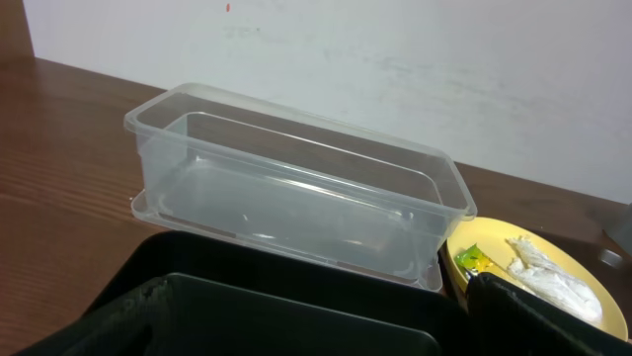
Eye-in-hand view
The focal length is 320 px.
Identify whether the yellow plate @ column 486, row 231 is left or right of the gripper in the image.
right
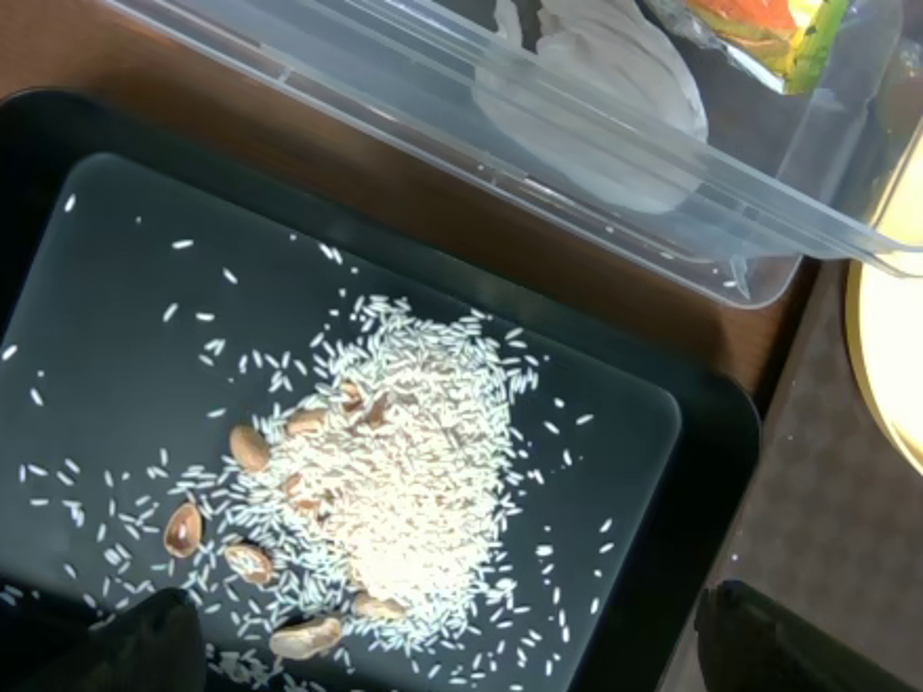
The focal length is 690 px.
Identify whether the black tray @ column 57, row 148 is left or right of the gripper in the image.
left
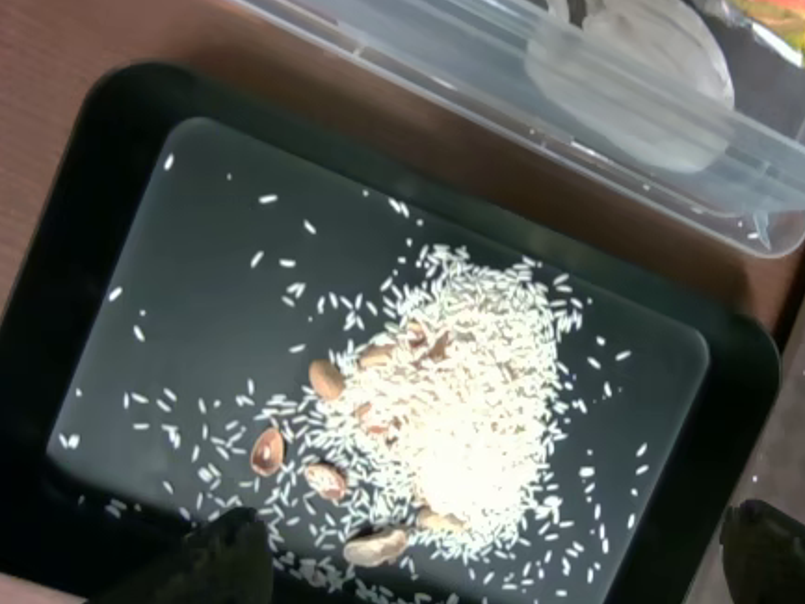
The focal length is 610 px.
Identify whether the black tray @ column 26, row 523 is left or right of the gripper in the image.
left
